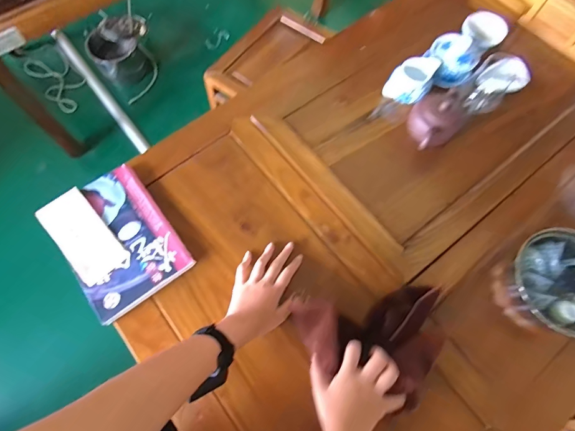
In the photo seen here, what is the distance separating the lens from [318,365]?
506 mm

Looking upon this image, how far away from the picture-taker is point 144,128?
1750 mm

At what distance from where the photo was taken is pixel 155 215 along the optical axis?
0.61 meters

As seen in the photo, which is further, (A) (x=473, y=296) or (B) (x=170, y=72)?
(B) (x=170, y=72)

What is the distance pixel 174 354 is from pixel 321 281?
28.3cm

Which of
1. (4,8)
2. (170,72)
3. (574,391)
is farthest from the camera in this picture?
(170,72)

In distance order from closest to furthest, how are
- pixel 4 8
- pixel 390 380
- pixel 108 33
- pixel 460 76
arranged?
1. pixel 390 380
2. pixel 460 76
3. pixel 4 8
4. pixel 108 33

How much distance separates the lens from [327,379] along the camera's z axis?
0.50 metres

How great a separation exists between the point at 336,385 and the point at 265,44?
1094 millimetres

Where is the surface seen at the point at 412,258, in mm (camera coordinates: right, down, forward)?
(216, 75, 615)

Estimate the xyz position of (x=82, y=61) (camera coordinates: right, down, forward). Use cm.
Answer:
(-97.4, -73.2, 163.0)

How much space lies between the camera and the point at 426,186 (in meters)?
0.66

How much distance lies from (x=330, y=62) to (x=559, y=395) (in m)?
0.71

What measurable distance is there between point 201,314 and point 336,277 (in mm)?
235

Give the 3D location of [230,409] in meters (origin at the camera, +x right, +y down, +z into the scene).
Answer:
(-0.087, 0.295, 0.530)

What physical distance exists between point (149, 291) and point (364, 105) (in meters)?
0.54

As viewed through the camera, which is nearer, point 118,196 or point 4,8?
point 118,196

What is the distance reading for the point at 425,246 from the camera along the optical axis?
62.3 centimetres

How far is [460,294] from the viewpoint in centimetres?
60.6

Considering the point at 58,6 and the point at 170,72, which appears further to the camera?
the point at 170,72

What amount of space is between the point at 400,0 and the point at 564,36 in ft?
1.20

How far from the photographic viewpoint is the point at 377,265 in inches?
24.17

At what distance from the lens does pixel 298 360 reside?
0.56m
